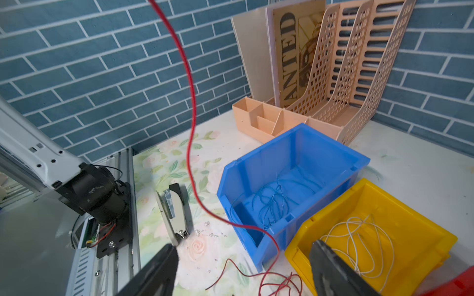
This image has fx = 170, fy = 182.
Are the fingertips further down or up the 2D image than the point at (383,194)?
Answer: Down.
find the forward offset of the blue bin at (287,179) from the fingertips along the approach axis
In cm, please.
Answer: 28.1
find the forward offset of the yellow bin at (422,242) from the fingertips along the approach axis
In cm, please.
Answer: 10.2
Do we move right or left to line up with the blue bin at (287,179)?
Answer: right
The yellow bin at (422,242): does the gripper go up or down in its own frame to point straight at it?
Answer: down
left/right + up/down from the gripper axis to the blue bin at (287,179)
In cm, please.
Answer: right: 11.6, then down: 15.0
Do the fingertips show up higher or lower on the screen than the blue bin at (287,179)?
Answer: Lower.
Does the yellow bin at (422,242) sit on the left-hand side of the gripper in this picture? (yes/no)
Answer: No.
